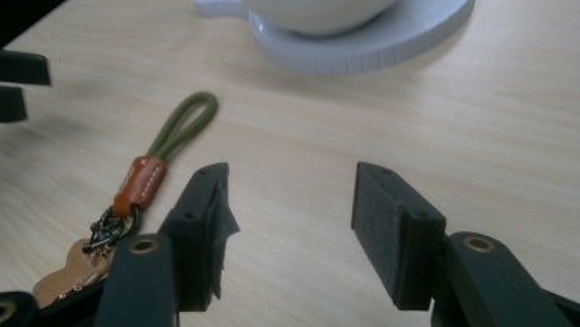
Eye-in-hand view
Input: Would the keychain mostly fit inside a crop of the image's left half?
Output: Yes.
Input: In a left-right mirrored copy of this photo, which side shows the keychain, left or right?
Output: Right.
